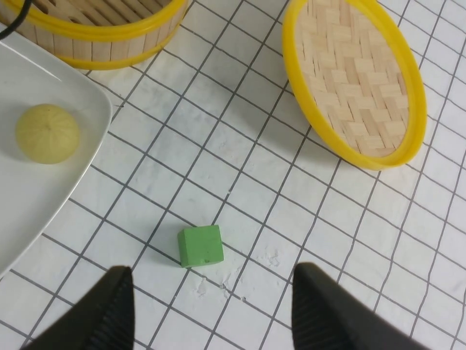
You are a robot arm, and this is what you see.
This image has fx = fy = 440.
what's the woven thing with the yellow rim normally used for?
holding or carrying things

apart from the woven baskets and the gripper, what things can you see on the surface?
a white tray, a rounded yellow thing and a green cube

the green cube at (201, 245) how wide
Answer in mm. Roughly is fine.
42

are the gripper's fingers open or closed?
open

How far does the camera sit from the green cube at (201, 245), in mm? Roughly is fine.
405

